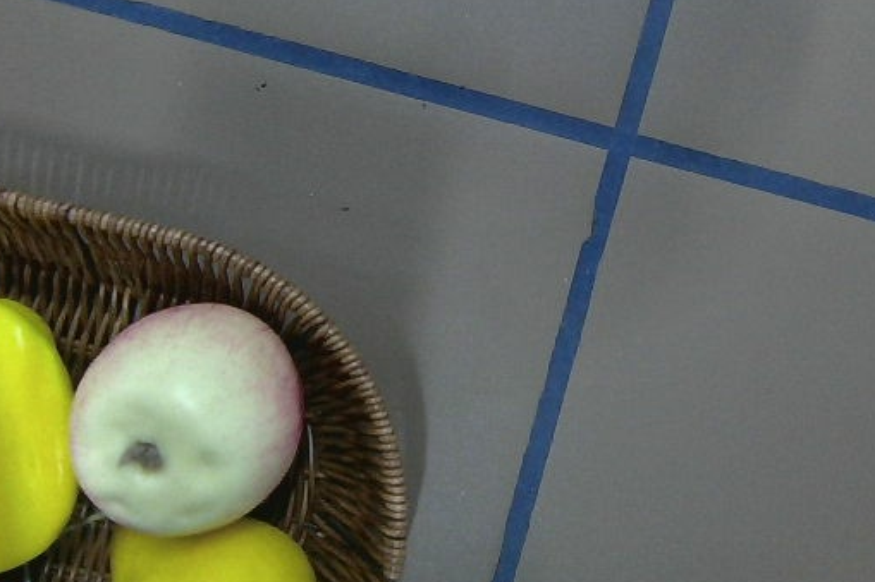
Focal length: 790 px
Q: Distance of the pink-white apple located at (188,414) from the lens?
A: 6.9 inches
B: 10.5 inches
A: B
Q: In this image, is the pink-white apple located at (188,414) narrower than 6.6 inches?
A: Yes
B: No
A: A
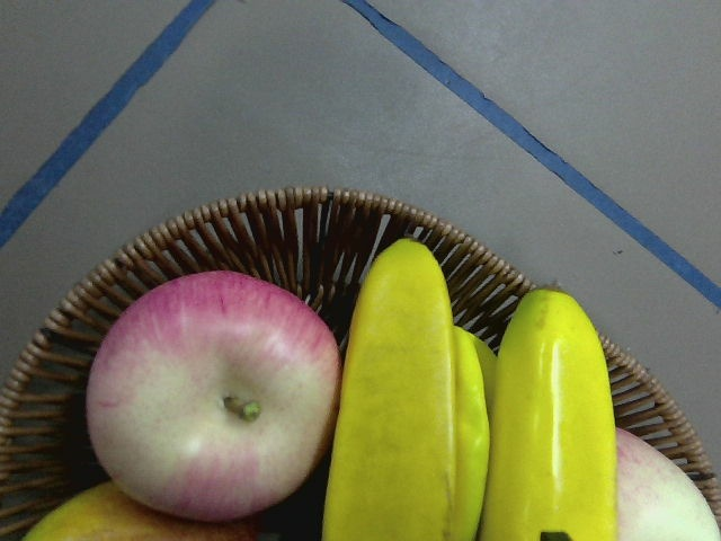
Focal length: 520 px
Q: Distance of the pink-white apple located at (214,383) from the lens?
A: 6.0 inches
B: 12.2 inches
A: A
